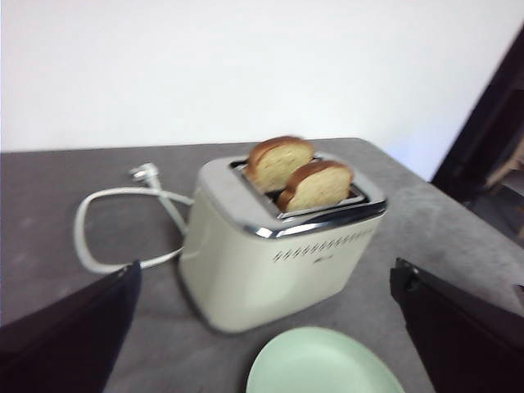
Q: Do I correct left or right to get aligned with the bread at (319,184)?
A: right
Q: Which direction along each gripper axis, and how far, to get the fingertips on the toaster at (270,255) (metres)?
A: 0.003 to the right, 0.127 down and 0.238 forward
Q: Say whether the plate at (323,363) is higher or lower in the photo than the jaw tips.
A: lower
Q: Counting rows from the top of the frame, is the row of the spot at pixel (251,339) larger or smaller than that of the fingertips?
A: larger
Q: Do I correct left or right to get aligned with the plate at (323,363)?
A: right
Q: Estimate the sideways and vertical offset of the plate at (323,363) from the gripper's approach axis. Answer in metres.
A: 0.070 to the right and 0.290 down
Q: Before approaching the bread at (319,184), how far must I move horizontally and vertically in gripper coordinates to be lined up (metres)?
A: 0.061 to the right and 0.068 down
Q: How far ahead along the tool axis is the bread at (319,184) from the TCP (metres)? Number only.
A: 0.300
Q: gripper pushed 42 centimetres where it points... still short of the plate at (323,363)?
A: nope
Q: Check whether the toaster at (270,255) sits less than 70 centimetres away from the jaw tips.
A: yep
